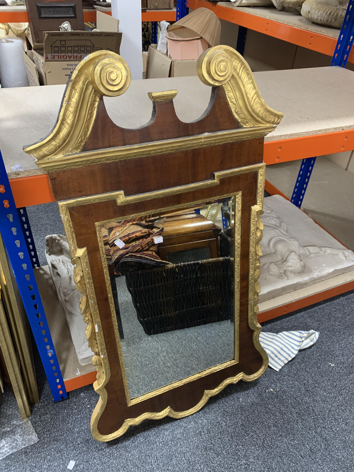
How far does the white plaster relief sculpture at 68,293 lie from the point of view of this shot in metres? Tell me briefly.
Answer:
1.94 m from the camera.
How far does the point at 346,382 lie from the point of view of this shot in metres? Tell me briefly.
Answer:
1.94 m from the camera.
How far does the bevelled mirror plate lie from the point of view of this shot in metres? Tell me briefly.
Answer:
1.68 m from the camera.
How far does the cardboard box at 67,53 lie from the point of view of this shot in metres? Tell me briefly.
Answer:
2.45 m from the camera.
How far does the striped cloth lie from the point of view of this shot in metres? Tell me briefly.
Answer:
2.03 m from the camera.
How far does the point at 130,54 lie from the point of view of this shot in metres? Tell me briefly.
Answer:
2.71 m from the camera.
What distance separates the bevelled mirror plate at 174,290 from the striped cloth at 286,345 in metres? Answer in a sentence.
Answer:
It's about 0.63 m.
How far from the camera would you say the point at 287,377 is in metres? Answer in a sentence.
Answer:
The point at 287,377 sits about 1.96 m away.
